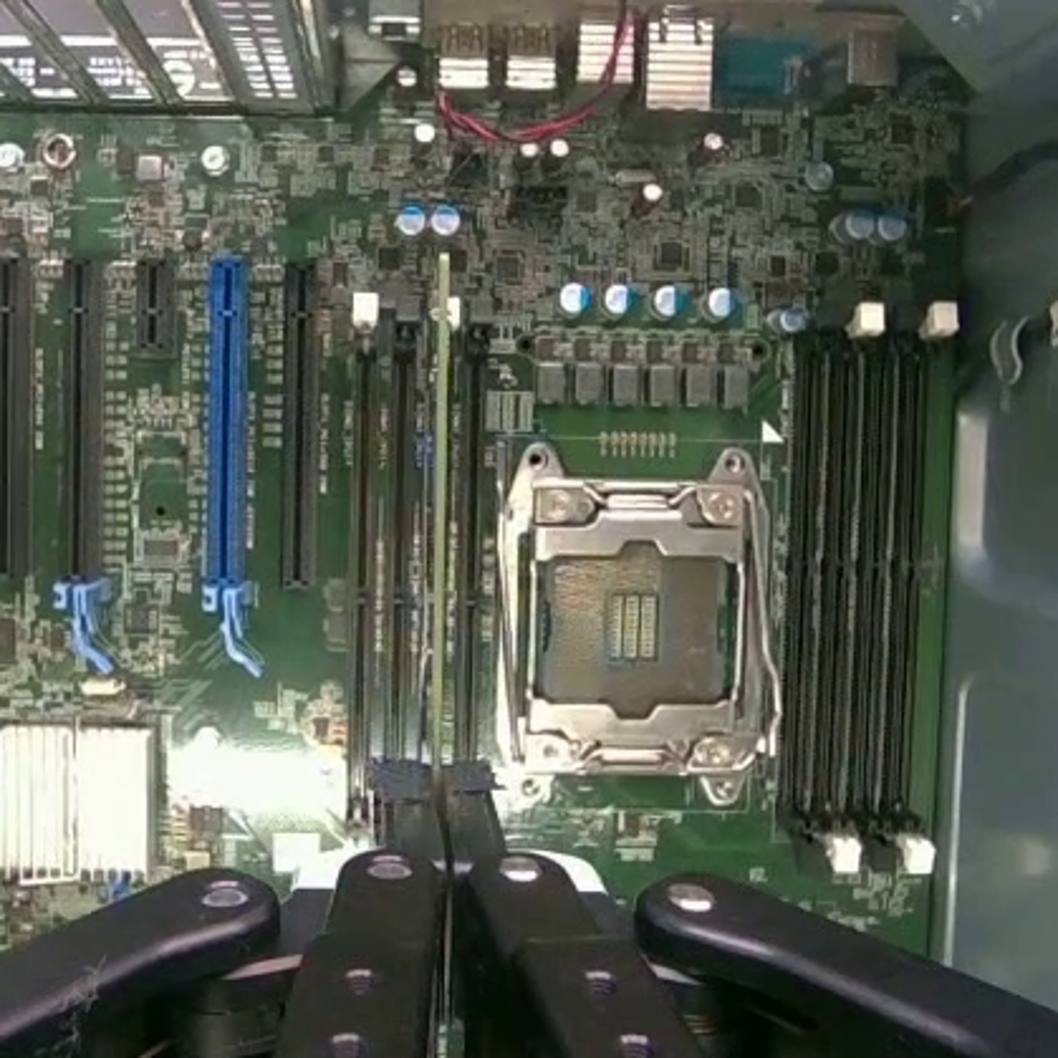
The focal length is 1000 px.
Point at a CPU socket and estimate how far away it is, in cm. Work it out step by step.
Pixel: (637, 670)
Edges: (638, 481), (638, 771)
Apparent size = 771 - 481 = 290 px
Physical size ≈ 8.3 cm
Depth = focal length * physical size / apparent size = 1000 * 8.3 / 290 = 28.6 cm
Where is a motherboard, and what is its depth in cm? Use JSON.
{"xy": [289, 455], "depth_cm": 27.9}
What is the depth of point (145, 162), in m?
0.28
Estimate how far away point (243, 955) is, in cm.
9.4
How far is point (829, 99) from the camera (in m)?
0.27
